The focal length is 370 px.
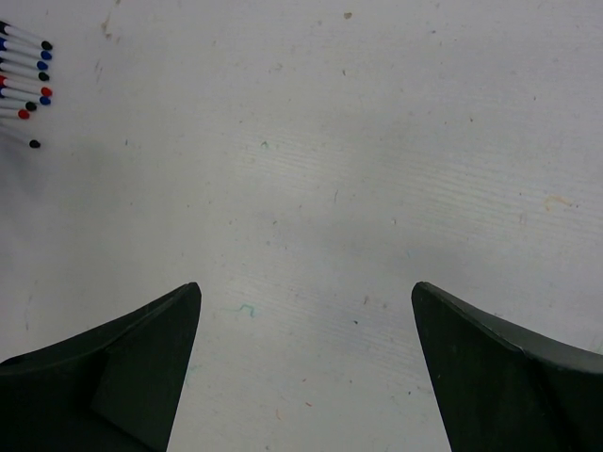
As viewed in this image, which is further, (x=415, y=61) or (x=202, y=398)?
(x=202, y=398)

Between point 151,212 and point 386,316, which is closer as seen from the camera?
point 386,316

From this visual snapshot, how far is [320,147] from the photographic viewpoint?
30.8 cm

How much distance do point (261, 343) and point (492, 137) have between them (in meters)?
0.25

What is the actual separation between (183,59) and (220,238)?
0.586ft

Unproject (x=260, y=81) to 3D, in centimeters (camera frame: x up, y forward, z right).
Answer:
(13.3, 32.7, -4.3)

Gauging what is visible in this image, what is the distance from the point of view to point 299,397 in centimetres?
31.2

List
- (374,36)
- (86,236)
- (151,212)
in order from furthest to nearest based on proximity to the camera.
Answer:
1. (86,236)
2. (151,212)
3. (374,36)

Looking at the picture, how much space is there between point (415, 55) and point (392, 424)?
286mm

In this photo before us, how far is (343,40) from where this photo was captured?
0.30 meters

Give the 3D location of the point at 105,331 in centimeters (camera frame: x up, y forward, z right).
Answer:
(-2.6, 9.5, -5.3)

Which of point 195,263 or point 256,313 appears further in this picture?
point 195,263

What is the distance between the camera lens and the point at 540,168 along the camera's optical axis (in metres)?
0.25

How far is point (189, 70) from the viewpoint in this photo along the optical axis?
0.35 metres

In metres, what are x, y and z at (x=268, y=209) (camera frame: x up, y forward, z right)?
(0.019, 0.323, -0.036)

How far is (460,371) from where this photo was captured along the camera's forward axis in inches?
4.12

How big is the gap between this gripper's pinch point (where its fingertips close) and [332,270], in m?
0.16

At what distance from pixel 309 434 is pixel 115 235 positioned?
0.27 meters

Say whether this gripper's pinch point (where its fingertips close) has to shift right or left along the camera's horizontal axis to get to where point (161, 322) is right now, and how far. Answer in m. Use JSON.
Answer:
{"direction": "left", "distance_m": 0.043}

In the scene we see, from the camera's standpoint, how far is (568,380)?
62mm

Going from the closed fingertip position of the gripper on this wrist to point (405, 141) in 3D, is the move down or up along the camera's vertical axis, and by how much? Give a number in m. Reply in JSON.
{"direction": "up", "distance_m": 0.087}

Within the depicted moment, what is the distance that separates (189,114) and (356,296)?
0.755ft

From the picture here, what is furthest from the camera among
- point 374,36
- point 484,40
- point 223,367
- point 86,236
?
point 86,236

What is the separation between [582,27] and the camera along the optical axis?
24.7 cm

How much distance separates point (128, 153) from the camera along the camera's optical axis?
0.38 m

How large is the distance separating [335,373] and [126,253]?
24.0 cm

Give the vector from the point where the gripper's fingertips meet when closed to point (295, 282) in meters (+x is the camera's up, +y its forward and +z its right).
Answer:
(-0.025, 0.164, -0.010)
